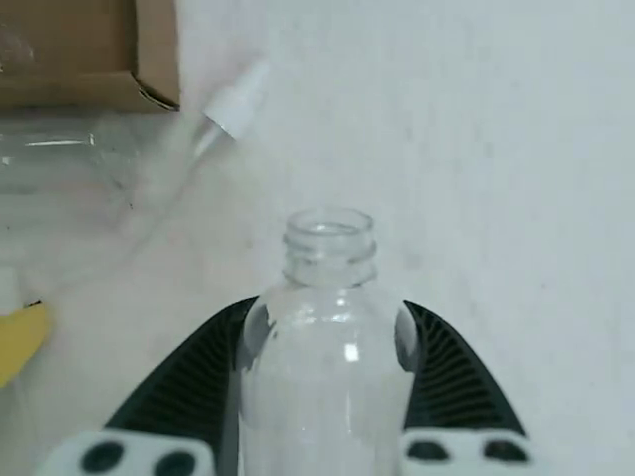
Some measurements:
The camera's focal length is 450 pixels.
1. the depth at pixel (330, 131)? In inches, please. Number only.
8.8
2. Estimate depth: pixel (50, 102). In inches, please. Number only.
8.5
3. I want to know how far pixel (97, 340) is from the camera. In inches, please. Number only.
9.3
